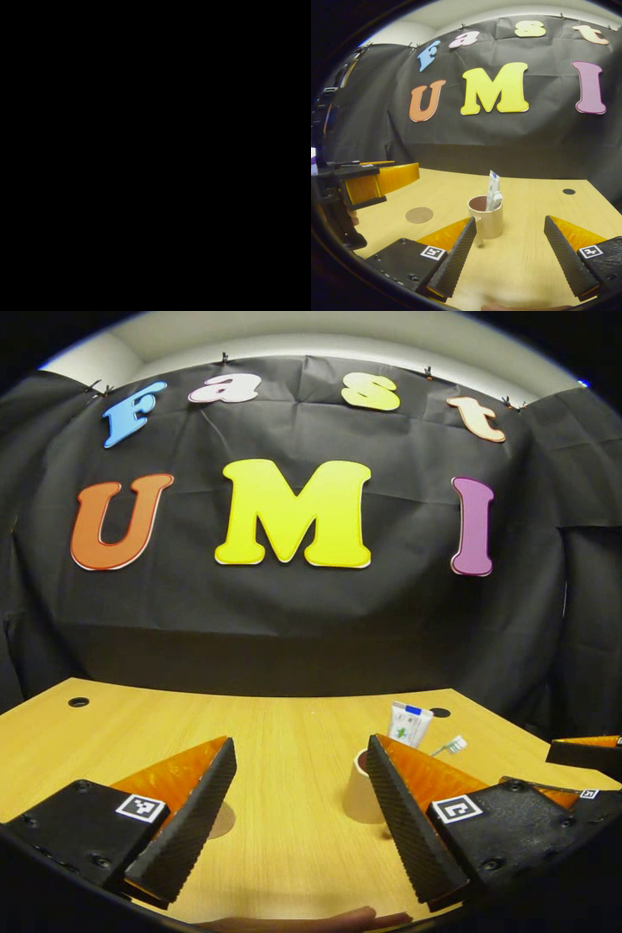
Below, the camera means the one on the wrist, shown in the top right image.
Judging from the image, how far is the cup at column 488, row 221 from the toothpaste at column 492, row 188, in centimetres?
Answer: Straight line: 8.1 centimetres.
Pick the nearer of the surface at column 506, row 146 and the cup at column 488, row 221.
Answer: The cup at column 488, row 221 is in front.
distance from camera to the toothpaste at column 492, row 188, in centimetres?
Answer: About 26.9 centimetres from the camera.
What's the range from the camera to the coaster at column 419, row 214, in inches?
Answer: 16.0 inches from the camera.
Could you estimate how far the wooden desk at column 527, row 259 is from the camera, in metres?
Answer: Estimated at 0.186 metres.
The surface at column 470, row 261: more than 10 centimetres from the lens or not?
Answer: Yes.
